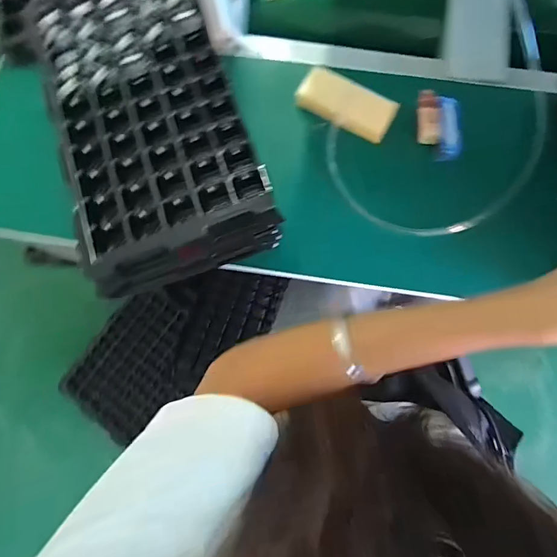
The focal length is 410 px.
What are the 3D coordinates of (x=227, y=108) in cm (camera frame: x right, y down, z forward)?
(-5.7, -19.7, 44.8)

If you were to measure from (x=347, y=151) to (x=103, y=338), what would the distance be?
82.0 cm

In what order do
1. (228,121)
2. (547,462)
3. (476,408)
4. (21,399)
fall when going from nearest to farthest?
(228,121), (476,408), (547,462), (21,399)

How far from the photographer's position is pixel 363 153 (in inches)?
19.75

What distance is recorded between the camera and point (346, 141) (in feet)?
1.645

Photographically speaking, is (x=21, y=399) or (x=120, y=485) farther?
(x=21, y=399)

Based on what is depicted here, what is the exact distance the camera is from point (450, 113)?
1.590 ft

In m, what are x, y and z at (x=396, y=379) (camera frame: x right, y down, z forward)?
(0.157, 0.127, 0.538)

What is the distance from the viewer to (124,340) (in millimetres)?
1062

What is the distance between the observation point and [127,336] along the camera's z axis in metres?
1.059

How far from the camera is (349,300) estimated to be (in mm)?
555

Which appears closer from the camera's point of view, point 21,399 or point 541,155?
point 541,155

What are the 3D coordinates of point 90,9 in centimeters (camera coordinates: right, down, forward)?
(-22.7, -33.1, 47.9)

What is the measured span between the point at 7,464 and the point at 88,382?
0.412m

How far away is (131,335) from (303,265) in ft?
2.291

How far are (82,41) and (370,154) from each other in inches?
14.63

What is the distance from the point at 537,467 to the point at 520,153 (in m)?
0.989

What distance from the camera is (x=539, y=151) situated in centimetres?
48.8

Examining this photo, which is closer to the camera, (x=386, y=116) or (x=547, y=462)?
(x=386, y=116)

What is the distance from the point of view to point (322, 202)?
0.496 m

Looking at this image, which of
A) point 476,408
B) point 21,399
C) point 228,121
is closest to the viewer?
point 228,121

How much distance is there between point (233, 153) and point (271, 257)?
0.444 feet

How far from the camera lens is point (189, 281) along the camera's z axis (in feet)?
3.468
